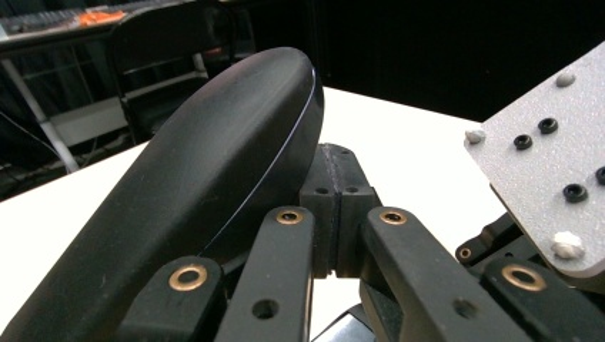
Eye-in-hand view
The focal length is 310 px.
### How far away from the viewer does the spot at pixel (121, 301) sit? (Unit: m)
Roughly 0.067 m.

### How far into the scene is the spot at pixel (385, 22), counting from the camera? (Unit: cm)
Roughly 107.7 cm.

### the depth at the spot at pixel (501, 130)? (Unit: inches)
Roughly 3.7 in.

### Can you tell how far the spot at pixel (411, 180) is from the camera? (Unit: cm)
Roughly 32.0 cm.

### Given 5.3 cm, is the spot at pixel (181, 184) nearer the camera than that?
No.

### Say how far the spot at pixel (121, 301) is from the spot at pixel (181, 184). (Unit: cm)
Roughly 2.8 cm.

